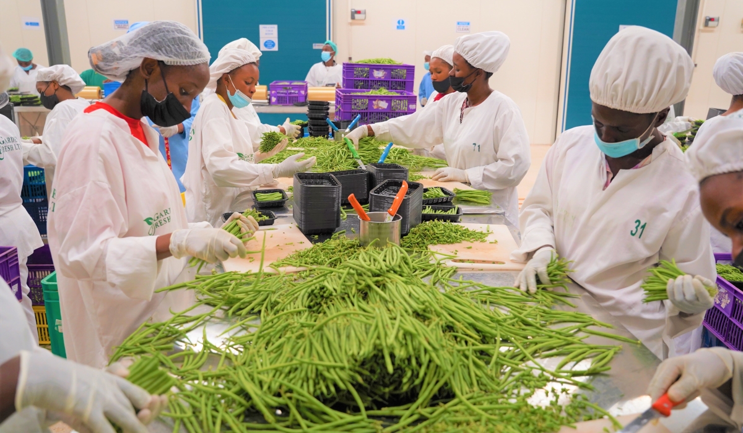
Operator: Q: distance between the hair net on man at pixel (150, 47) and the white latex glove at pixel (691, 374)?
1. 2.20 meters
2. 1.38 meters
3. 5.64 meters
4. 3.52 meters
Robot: 2.
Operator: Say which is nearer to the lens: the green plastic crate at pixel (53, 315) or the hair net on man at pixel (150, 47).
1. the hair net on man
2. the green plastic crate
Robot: 1.
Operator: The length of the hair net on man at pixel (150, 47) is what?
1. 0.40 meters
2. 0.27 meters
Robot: 2.
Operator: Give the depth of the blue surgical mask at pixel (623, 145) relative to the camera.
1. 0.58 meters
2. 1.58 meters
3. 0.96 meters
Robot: 2.
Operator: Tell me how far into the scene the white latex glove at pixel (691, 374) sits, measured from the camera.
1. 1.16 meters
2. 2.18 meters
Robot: 1.
